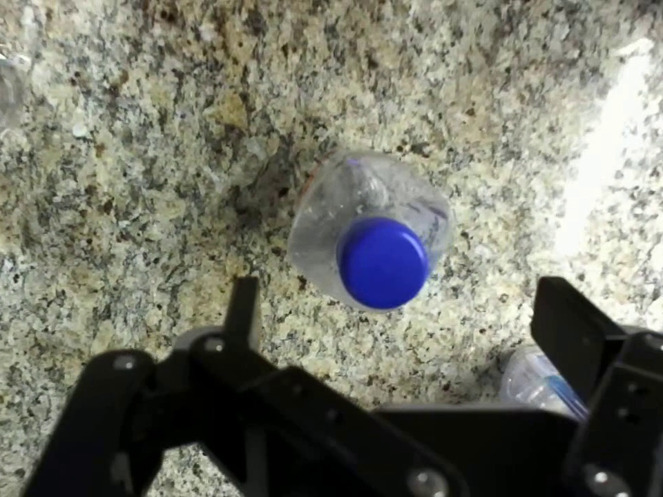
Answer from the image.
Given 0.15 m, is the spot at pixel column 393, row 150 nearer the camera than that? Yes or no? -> No
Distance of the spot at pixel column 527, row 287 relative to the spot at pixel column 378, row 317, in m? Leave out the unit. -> 0.106
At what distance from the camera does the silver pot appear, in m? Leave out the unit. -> No silver pot visible
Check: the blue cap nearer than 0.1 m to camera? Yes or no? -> No
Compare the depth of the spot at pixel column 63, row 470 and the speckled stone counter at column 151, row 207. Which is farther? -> speckled stone counter at column 151, row 207
